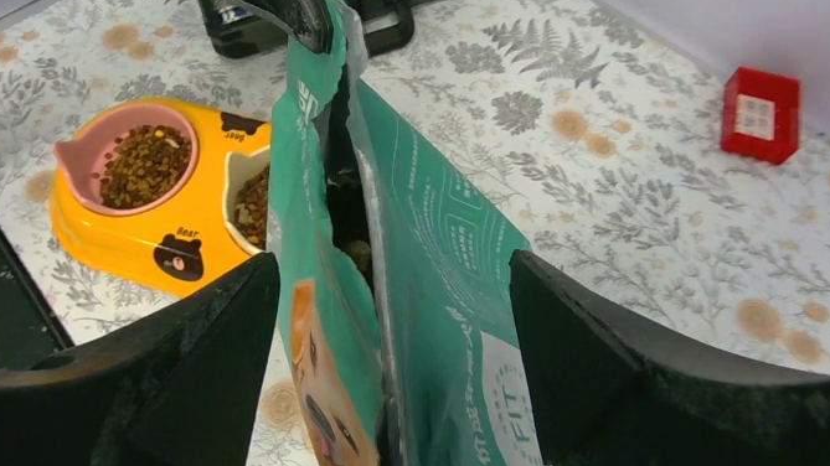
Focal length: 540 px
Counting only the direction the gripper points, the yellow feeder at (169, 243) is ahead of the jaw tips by 7.8 inches.
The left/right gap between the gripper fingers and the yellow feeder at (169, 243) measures 8.1 inches left.
